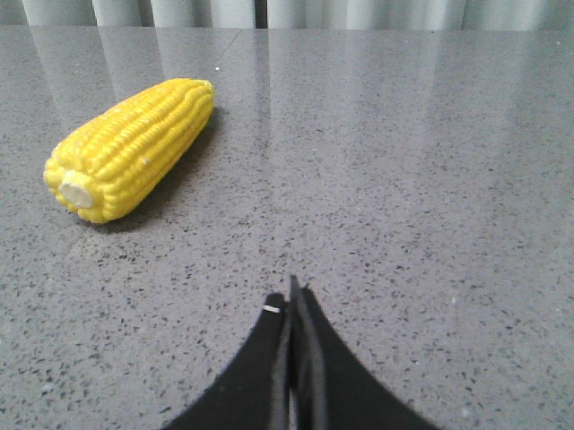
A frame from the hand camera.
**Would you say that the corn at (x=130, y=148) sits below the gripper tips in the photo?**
no

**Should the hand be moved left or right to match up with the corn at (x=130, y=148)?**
left

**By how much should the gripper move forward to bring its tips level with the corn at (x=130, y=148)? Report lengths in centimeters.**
about 13.1 centimeters

